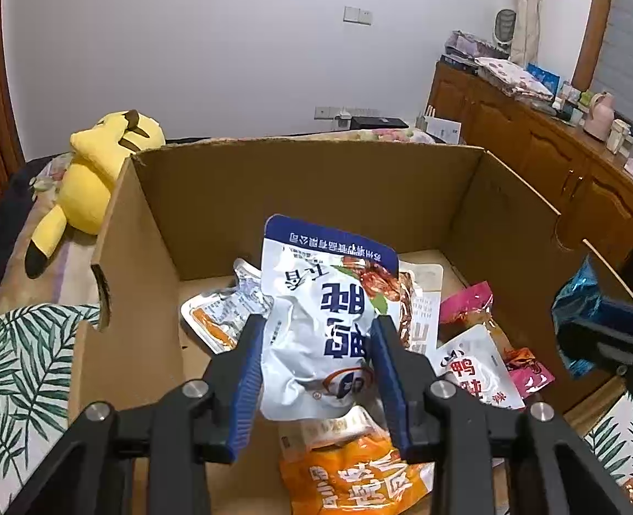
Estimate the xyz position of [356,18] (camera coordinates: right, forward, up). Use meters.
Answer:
(0.213, 1.499, 1.291)

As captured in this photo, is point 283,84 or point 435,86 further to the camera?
point 435,86

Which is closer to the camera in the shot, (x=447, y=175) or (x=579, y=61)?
(x=447, y=175)

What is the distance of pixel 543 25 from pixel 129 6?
224.6cm

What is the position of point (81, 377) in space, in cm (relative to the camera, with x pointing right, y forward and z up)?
(-8.1, 9.1, -4.3)

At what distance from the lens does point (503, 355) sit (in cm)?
24.1

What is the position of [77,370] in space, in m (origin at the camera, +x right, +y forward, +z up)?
(-0.083, 0.091, -0.041)

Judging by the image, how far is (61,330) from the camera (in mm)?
222

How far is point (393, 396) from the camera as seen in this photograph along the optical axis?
82 mm

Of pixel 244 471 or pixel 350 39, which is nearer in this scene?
pixel 244 471

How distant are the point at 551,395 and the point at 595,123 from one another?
1.570 meters

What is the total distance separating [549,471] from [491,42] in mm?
2471

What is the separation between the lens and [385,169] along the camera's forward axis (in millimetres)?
265

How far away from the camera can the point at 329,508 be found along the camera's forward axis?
0.158 meters

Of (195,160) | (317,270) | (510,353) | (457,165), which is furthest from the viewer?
(457,165)

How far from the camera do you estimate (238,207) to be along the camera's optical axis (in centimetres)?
24.9

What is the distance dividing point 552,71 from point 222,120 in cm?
192.9

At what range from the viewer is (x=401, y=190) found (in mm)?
286

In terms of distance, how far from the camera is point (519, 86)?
1.254 meters

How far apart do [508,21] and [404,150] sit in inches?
85.51

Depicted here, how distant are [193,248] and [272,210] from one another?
0.237ft

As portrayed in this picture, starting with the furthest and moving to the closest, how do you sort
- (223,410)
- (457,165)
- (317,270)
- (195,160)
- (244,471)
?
1. (457,165)
2. (195,160)
3. (244,471)
4. (317,270)
5. (223,410)

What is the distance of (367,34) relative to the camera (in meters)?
1.583
